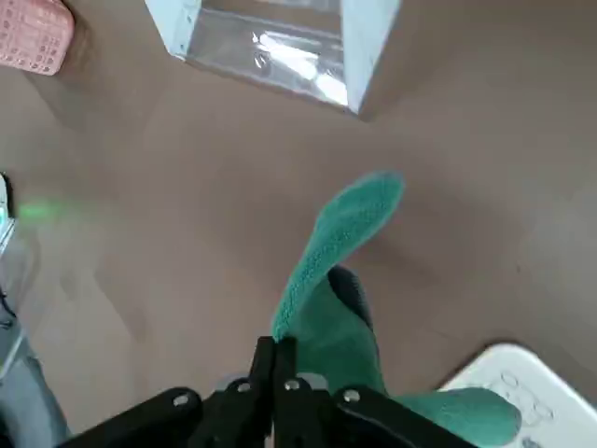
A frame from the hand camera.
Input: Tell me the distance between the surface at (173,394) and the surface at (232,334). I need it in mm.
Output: 499 mm.
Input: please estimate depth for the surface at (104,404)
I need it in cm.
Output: 75.4 cm.
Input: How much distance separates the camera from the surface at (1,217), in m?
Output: 0.936 m.
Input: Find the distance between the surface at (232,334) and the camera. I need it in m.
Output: 0.581 m.
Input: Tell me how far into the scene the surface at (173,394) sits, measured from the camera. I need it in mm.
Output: 103 mm.
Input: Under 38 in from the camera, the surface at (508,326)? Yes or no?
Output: Yes.
